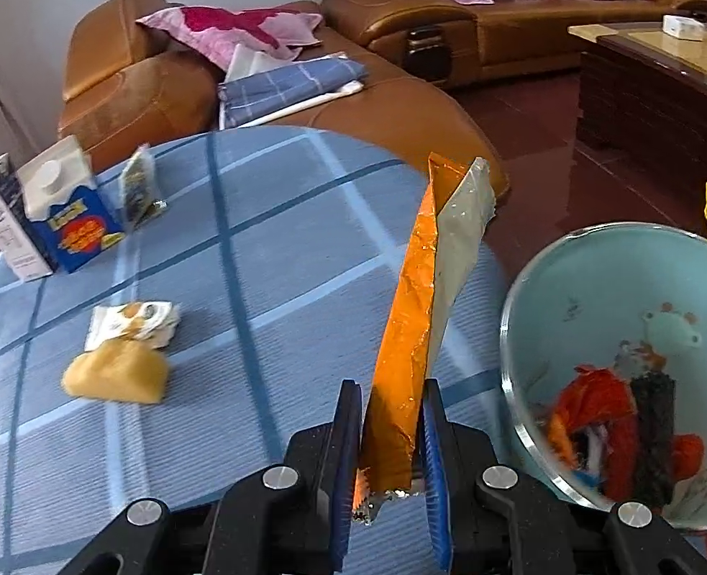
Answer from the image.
[request] Depth to the orange foil snack packet seen at (416,330), please.
[reply] 5.0 in
[request] Please verify whether the lens is less than 20 in from the small packet seen at (139,186).
[reply] Yes
[request] Tell me the distance from the viewpoint to the white wrapper seen at (132,319).
[reply] 11.0 in
